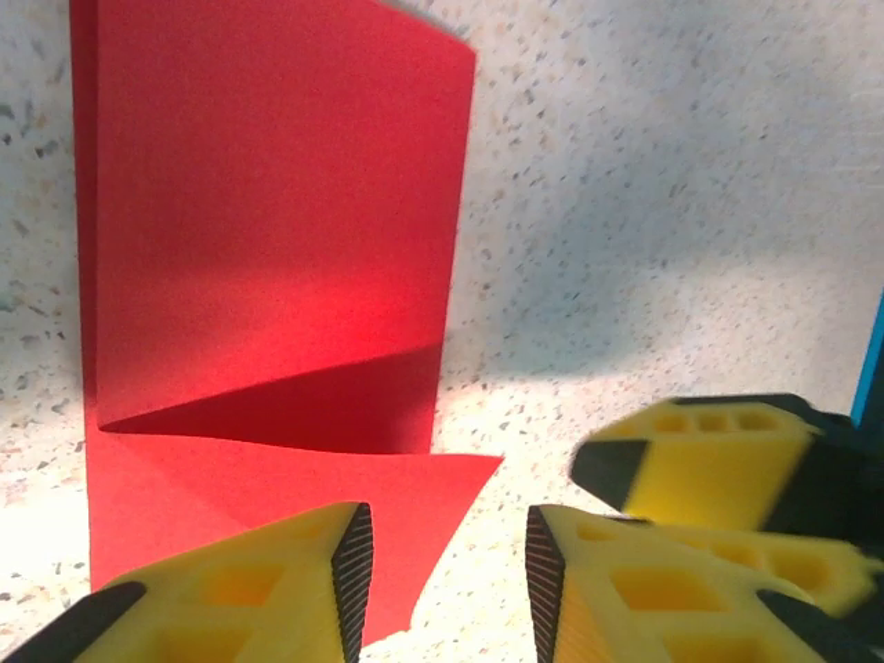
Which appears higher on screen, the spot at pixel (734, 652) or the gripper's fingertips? The gripper's fingertips
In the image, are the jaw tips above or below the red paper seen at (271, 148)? Below
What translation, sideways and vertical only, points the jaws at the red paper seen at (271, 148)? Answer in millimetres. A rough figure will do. Left: 42 millimetres; up: 54 millimetres
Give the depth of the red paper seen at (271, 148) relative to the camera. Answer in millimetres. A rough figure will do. 124 millimetres
